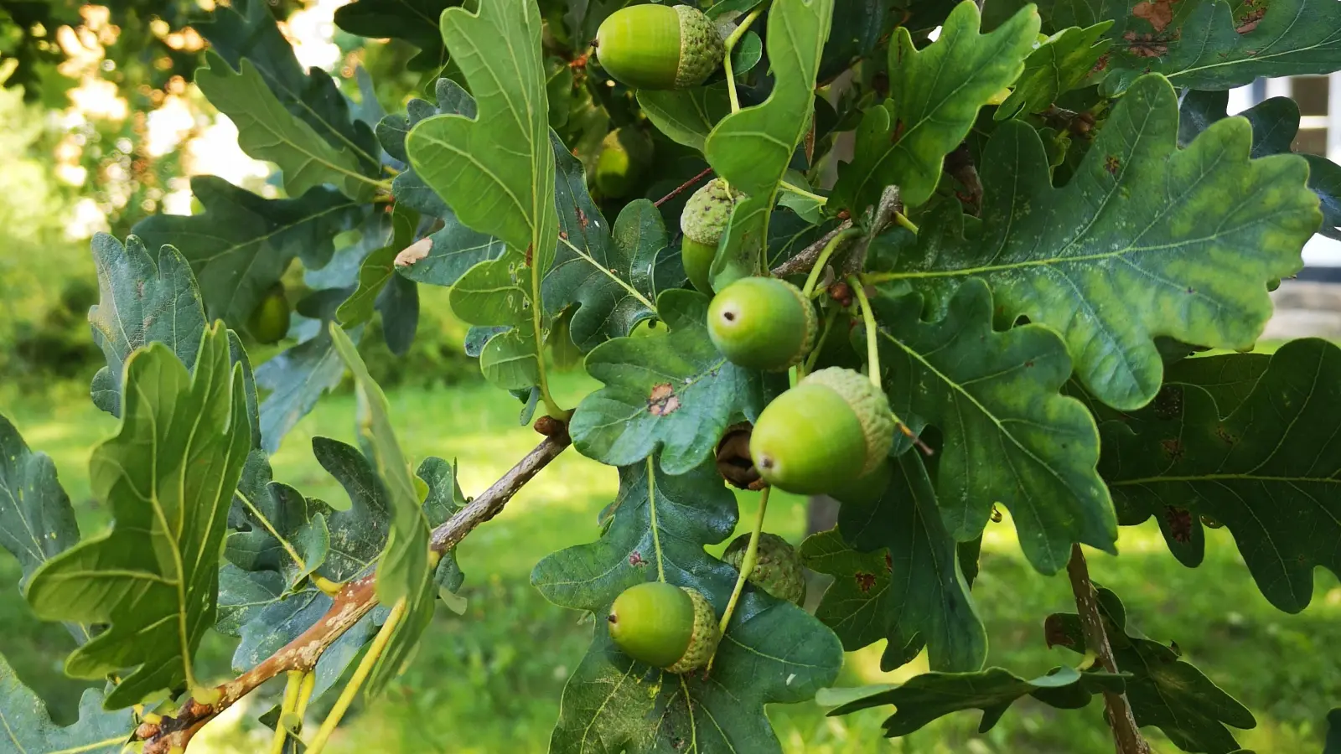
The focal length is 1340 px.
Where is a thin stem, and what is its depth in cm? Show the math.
Position in the image: (746, 564)
Endpoints: (710, 669), (771, 488)
Apparent size = √((771 − 710)² + (669 − 488)²) = 191 px
Real size ≈ 3.7 cm
Distance from the camera = focal length × real size ÷ apparent size = 1340 × 3.7 ÷ 191 = 26.0 cm
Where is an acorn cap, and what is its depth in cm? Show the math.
Position in the image: (862, 408)
Endpoints: (835, 366), (888, 454)
Apparent size = √((888 − 835)² + (454 − 366)²) = 103 px
Real size ≈ 1.6 cm
Distance from the camera = focal length × real size ÷ apparent size = 1340 × 1.6 ÷ 103 = 20.8 cm
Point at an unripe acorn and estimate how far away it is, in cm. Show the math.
Position in the image: (822, 432)
Endpoints: (755, 467), (888, 400)
Apparent size = √((888 − 755)² + (467 − 400)²) = 149 px
Real size ≈ 2.3 cm
Distance from the camera = focal length × real size ÷ apparent size = 1340 × 2.3 ÷ 149 = 20.7 cm
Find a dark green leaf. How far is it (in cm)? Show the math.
Position in the image: (1126, 240)
Endpoints: (884, 276), (1318, 216)
Apparent size = √((1318 − 884)² + (276 − 216)²) = 438 px
Real size ≈ 7.2 cm
Distance from the camera = focal length × real size ÷ apparent size = 1340 × 7.2 ÷ 438 = 22.0 cm
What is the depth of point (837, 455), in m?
0.207
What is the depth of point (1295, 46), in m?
0.272
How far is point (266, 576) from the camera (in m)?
0.286
